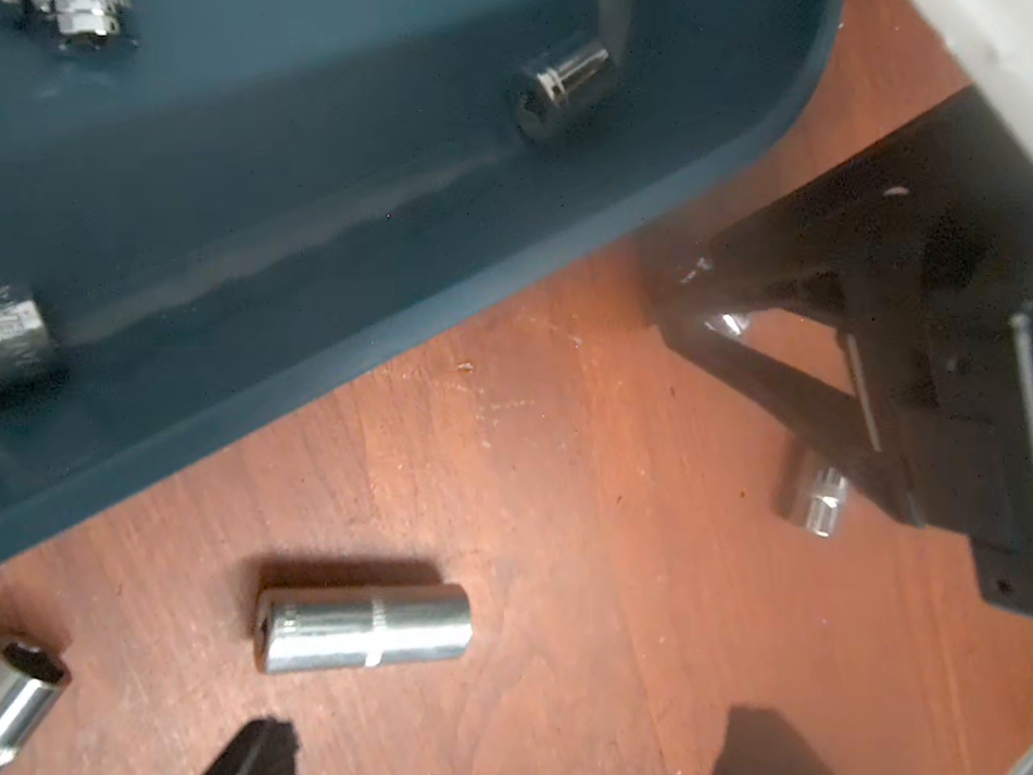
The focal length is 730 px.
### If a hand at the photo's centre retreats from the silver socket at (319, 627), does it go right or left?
right

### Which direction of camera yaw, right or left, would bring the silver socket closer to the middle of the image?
left

